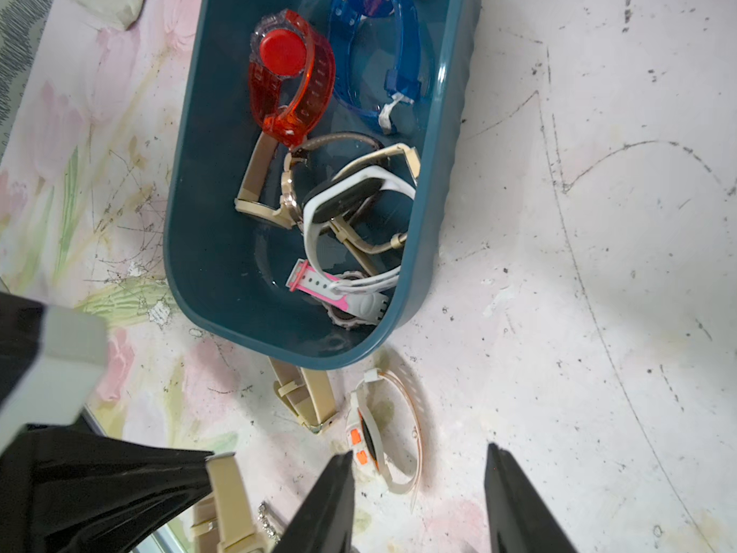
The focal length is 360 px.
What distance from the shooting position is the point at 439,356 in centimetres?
21.3

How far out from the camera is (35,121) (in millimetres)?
466

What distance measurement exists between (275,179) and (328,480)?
8.90 inches

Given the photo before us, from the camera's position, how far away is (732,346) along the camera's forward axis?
0.469 feet

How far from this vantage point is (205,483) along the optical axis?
0.706 feet

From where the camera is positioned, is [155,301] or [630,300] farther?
[155,301]

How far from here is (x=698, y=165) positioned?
5.94 inches

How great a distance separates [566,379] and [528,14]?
191 mm

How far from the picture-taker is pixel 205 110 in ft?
0.77

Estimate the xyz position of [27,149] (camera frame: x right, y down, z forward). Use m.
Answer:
(-0.390, -0.138, 0.472)

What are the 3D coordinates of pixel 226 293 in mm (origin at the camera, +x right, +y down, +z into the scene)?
(-89, 10, 248)

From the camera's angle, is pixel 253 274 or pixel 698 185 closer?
pixel 698 185

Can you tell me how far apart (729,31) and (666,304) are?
0.12 metres

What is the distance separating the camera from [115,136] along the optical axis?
1.270 feet

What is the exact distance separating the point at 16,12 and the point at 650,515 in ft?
2.48

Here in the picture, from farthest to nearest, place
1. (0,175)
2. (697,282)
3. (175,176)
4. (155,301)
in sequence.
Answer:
(0,175) → (155,301) → (175,176) → (697,282)

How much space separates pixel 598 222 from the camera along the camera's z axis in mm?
172

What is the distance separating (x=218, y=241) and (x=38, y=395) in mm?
135

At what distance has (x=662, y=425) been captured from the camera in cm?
15.6

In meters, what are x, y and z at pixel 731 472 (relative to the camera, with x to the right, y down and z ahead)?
(0.163, 0.082, 0.142)

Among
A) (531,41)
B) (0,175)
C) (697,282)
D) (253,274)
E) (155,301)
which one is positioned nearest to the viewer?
(697,282)

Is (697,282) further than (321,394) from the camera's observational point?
No

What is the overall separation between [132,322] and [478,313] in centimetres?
31.8
